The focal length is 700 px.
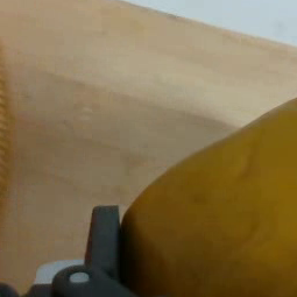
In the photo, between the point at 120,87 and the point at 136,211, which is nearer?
the point at 136,211

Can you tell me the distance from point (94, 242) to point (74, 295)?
0.104ft

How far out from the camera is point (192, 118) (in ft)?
0.997

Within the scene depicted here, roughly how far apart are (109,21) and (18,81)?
0.050 metres

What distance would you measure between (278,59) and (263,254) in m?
0.171

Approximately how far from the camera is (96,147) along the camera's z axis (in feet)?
0.992

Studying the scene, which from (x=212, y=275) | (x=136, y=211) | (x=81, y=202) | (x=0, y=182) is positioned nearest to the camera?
(x=212, y=275)

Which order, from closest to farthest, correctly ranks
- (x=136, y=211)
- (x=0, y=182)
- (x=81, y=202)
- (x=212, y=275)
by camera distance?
(x=212, y=275)
(x=136, y=211)
(x=0, y=182)
(x=81, y=202)

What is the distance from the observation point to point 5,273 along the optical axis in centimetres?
28.8

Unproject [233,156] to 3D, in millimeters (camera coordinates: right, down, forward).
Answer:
(21, 2, 171)

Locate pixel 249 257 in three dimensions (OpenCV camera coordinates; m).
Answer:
(0.022, 0.024, 0.155)

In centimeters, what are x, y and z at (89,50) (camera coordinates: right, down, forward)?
(-2.7, -4.4, 31.7)

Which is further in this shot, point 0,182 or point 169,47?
point 169,47

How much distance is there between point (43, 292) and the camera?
0.144 m

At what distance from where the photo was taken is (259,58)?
12.25 inches

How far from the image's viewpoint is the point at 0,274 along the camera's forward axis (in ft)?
0.943

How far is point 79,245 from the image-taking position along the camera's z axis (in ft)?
0.952

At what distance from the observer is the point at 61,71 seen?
12.39 inches

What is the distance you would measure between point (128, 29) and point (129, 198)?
7.9cm

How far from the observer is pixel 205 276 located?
158 mm

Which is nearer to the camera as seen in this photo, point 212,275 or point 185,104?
point 212,275

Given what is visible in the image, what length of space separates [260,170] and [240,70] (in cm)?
15.1

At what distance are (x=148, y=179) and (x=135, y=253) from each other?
124 mm
